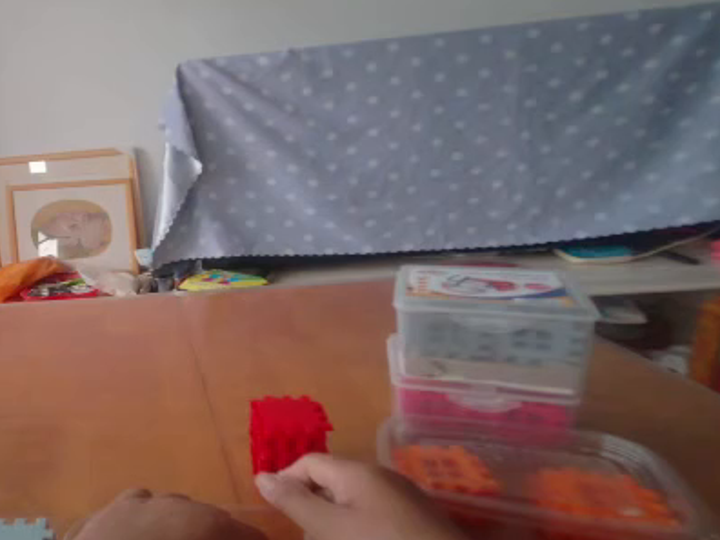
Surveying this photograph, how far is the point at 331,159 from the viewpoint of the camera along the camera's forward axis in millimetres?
1563

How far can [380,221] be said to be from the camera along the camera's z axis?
172.4cm

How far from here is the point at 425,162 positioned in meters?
1.674

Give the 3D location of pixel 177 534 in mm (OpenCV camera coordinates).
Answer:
(-89, 181, 305)

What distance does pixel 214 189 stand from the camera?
1.480 metres

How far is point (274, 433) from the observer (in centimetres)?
47.6

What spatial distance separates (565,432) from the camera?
1.852ft

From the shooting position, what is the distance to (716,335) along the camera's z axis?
182.9 cm

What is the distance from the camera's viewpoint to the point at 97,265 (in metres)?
1.590

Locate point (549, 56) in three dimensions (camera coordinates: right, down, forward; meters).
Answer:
(0.395, -0.663, 1.636)

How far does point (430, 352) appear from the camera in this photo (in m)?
0.532

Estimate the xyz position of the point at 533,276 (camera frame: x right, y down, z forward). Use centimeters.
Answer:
(11.9, 0.4, 57.0)
